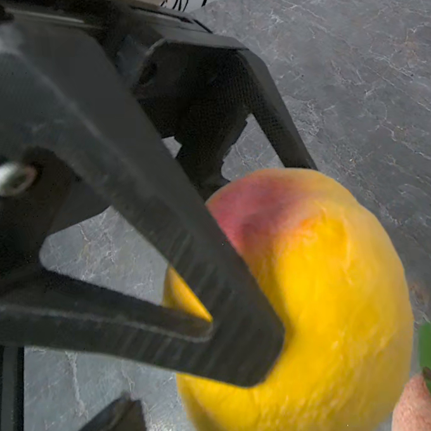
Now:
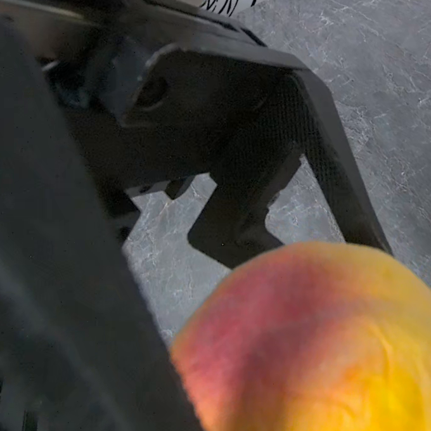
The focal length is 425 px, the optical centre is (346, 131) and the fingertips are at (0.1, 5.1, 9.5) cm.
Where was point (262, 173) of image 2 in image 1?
[218, 131]
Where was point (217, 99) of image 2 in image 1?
[186, 76]
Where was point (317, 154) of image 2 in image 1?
[262, 112]
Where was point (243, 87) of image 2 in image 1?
[202, 66]
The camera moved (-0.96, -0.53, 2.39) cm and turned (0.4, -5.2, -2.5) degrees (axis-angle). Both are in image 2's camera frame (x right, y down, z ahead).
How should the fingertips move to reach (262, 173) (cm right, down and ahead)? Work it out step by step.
In image 1: (218, 131)
Lens distortion: small, but non-square pixels can throw off triangulation
Depth ≈ 13.5 cm
Right of the camera = (x − centre x) × depth ÷ focal length = (262 − 346) × 13.5 ÷ 425 = -2.7 cm
Down from the camera = (y − centre y) × depth ÷ focal length = (173 − 131) × 13.5 ÷ 425 = 1.3 cm
From the fingertips = (right, down, depth) − fingertips = (-2.7, 1.3, 13.5) − (0.1, 5.1, 9.5) = (-2.8, -3.8, 4.0) cm
If I closed now, would that point be between the fingertips? no
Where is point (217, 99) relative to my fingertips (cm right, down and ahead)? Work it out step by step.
In image 1: (186, 76)
Lens distortion: small, but non-square pixels can throw off triangulation
Depth ≈ 11.1 cm
Right of the camera = (x − centre x) × depth ÷ focal length = (217 − 346) × 11.1 ÷ 425 = -3.4 cm
Down from the camera = (y − centre y) × depth ÷ focal length = (99 − 131) × 11.1 ÷ 425 = -0.8 cm
From the fingertips = (right, down, depth) − fingertips = (-3.4, -0.8, 11.1) − (0.1, 5.1, 9.5) = (-3.5, -5.9, 1.6) cm
If I closed now, would that point be between the fingertips? no
